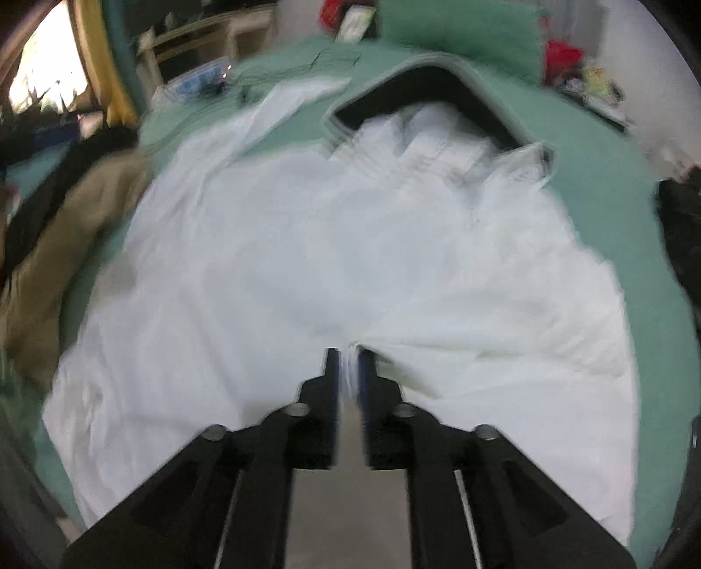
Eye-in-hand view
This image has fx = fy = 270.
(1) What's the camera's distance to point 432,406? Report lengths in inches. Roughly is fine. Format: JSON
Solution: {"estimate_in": 5}
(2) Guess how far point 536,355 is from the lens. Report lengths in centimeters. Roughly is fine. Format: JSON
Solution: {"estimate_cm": 14}
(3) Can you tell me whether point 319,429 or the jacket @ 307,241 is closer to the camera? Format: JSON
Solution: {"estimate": "point 319,429"}
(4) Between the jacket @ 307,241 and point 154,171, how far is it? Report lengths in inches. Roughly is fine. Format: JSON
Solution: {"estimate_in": 9}
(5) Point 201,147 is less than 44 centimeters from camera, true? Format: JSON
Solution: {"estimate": true}
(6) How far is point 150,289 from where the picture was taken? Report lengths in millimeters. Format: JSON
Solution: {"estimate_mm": 175}
